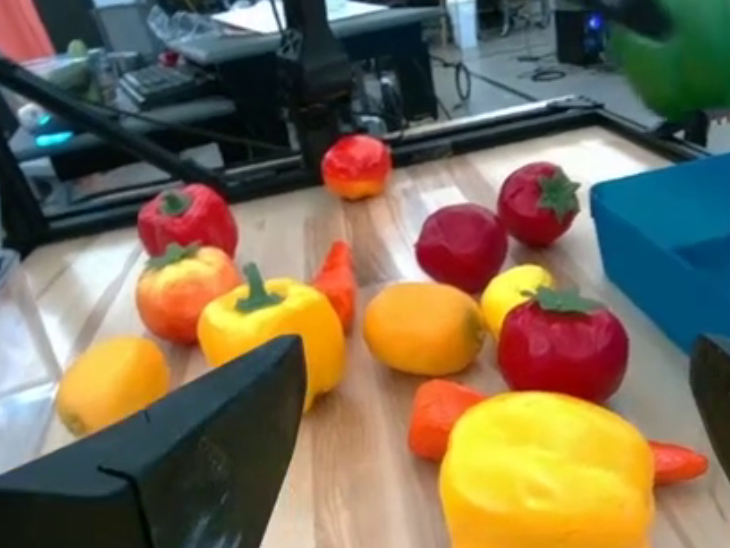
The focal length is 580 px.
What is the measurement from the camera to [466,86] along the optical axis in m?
3.934

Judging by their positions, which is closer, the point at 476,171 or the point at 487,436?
the point at 487,436

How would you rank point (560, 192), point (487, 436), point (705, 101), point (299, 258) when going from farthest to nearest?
point (299, 258) → point (560, 192) → point (705, 101) → point (487, 436)

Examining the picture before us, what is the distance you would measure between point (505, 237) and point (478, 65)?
4477 mm

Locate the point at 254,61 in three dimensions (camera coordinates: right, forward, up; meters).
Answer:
(-0.182, 1.010, 0.359)

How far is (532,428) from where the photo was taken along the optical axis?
0.708 feet

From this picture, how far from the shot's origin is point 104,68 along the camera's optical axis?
111.1 centimetres

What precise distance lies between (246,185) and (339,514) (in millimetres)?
530

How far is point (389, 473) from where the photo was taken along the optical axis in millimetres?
305

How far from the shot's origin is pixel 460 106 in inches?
140.22

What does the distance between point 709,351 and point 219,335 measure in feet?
0.907

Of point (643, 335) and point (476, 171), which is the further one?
point (476, 171)

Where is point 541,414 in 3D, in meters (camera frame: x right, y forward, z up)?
(0.069, 0.220, -0.055)

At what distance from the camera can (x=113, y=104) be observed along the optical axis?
3.962 feet

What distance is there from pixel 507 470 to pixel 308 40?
57.3 centimetres

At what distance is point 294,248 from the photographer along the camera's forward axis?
59.0cm

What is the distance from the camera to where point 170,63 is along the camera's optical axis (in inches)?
53.39

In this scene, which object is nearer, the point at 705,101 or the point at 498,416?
the point at 498,416

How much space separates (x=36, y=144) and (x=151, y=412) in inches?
41.40

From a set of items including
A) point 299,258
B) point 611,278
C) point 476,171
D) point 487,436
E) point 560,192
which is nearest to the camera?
point 487,436

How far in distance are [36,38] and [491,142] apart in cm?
215.5

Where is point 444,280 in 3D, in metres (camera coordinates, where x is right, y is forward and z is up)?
(0.061, 0.431, -0.005)

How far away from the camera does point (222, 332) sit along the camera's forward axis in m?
0.331
